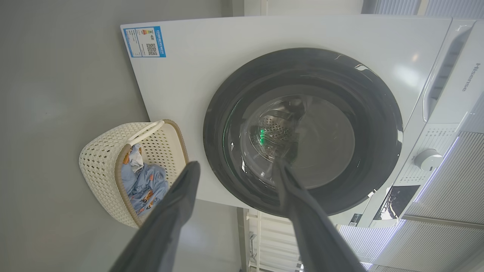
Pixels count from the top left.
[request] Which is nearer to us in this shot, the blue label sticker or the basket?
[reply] the basket
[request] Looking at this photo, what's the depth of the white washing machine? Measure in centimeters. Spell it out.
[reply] thirty-nine centimetres
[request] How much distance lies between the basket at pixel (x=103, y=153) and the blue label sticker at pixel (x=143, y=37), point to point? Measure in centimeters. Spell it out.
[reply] twenty-seven centimetres
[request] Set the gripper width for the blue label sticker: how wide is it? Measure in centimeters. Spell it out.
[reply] seven centimetres
